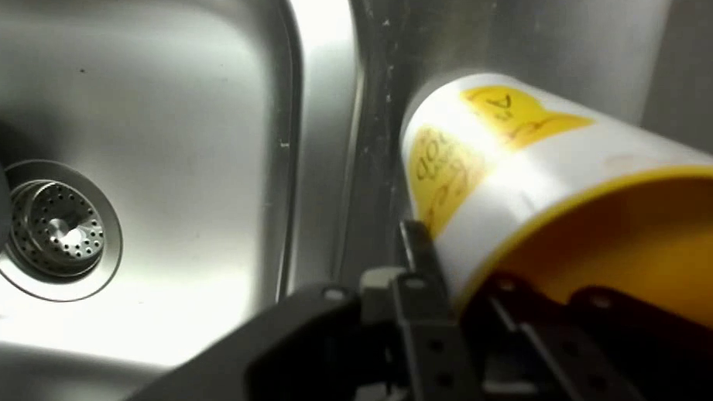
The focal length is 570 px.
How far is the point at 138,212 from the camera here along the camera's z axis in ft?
1.400

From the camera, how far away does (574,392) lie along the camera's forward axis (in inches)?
3.50

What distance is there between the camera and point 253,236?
1.403ft

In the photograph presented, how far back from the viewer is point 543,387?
0.097m

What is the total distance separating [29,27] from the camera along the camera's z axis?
1.273 ft

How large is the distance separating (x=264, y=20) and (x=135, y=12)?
91mm

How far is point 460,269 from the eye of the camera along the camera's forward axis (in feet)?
0.472

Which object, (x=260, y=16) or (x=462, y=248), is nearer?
(x=462, y=248)

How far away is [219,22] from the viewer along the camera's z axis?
384 mm

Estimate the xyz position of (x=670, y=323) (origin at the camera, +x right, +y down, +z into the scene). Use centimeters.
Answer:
(6.2, 2.4, 11.7)

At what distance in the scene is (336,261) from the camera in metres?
0.268

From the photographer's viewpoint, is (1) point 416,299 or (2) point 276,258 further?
(2) point 276,258

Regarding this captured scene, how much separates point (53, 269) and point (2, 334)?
8.1 cm

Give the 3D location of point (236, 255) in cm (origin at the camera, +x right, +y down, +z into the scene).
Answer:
(-9.3, 4.3, 43.3)

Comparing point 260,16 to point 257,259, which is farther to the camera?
point 257,259

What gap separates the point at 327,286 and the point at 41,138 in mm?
376

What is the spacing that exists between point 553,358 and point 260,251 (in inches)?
13.80
